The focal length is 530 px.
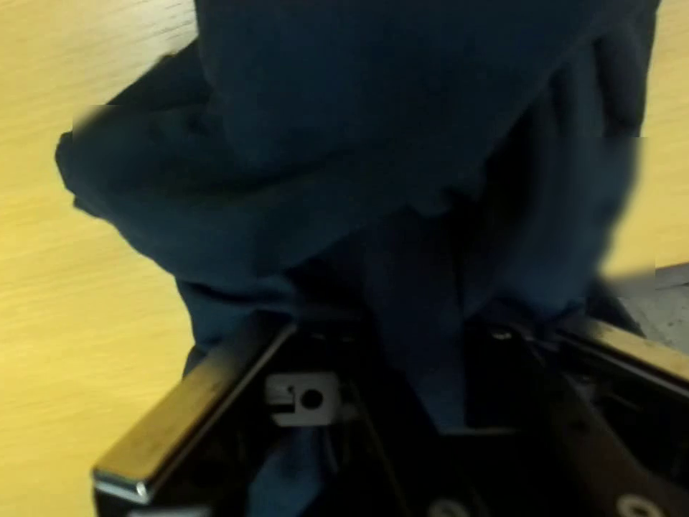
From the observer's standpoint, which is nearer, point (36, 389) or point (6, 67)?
point (6, 67)

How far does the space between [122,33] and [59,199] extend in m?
0.117

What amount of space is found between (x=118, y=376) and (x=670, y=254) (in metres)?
0.411

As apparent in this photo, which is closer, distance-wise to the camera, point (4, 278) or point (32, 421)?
point (4, 278)

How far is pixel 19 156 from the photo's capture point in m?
0.319

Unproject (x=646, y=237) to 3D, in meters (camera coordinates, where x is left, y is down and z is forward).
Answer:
(-0.194, -0.014, 0.346)

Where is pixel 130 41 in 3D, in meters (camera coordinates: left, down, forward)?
(0.116, -0.118, 0.284)

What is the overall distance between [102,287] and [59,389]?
0.118 m

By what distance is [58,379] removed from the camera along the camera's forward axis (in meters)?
0.417

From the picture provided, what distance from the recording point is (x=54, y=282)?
1.207 ft

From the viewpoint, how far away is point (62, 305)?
0.378 m

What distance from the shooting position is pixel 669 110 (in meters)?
0.302

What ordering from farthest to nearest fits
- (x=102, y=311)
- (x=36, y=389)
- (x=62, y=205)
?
(x=36, y=389) > (x=102, y=311) > (x=62, y=205)

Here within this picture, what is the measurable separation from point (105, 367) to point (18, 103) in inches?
8.18

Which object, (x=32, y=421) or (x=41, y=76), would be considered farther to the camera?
(x=32, y=421)

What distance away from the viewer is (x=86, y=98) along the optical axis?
0.300 metres

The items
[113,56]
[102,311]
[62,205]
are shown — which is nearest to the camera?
[113,56]

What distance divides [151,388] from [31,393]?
0.101 m

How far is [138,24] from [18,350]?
27.3cm

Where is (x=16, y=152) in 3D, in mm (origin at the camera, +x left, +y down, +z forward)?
(201, -65, 317)

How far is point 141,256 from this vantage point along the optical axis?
14.04 inches

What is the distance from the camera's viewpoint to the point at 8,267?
0.361m

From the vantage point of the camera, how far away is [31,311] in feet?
1.252
